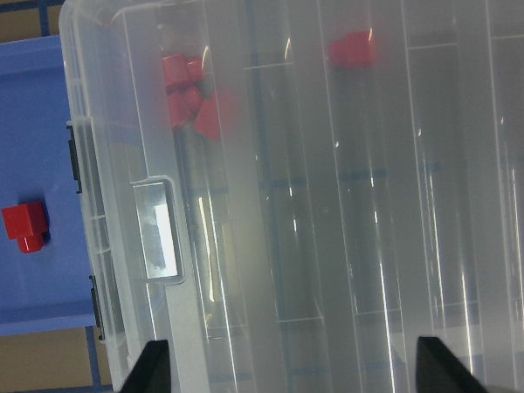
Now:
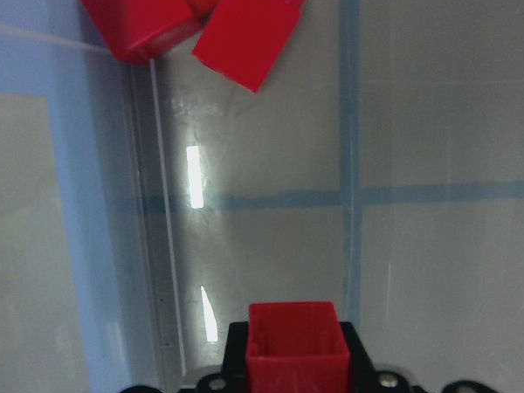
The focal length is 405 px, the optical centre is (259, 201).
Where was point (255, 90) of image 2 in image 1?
[216, 140]
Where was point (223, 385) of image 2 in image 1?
on the gripper
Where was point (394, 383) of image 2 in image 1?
on the gripper
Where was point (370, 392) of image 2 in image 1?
on the gripper
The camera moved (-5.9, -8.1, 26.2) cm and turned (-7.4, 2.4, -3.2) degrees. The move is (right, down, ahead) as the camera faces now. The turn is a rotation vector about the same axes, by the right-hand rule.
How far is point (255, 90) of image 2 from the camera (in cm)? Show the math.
Match in image 1: (216, 140)
Lens distortion: small
With the camera's turn undone = (216, 140) rotated by (7.4, -2.4, 3.2) degrees = (202, 82)
Disparity in x = 202 - 255 = -53 px
Pixels from centre = 202 - 259 = -57 px
Depth = (focal length · move right - pixels from centre · move ahead) / disparity = (405 · (-5.9) - (-57) · 26.2) / (-53) = (-2389.5 - (-1493.4)) / (-53) = -896.1 / (-53) = 16.9 cm
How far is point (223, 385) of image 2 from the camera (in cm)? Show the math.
Match in image 1: it moves with the camera, so can't triangulate
Estimated depth ≈ 11.2 cm
